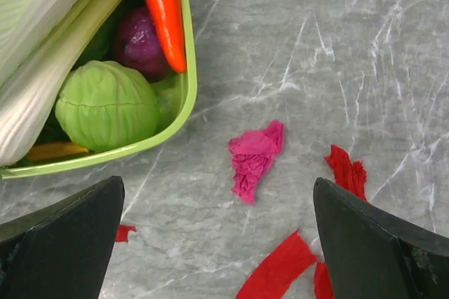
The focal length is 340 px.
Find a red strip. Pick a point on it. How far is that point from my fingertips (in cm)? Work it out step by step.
Where the fingertips would meet: at (217, 185), depth ≈ 14.9 cm
Red strip: at (269, 282), depth ≈ 36.4 cm
Ahead = object depth - fingertip depth = 36.4 - 14.9 = 21.5 cm
Right of the fingertips ≈ 4.9 cm
Down from the fingertips ≈ 13.3 cm
Distance = sqrt(ahead^2 + right^2 + down^2) = sqrt(21.5^2 + 4.9^2 + 13.3^2) = 25.8 cm
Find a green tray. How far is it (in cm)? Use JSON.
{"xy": [176, 91], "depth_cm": 37.7}
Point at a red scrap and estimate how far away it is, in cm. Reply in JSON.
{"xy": [350, 175], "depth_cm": 38.0}
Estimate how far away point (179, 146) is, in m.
0.38
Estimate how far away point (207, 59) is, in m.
0.40
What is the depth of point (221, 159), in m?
0.39
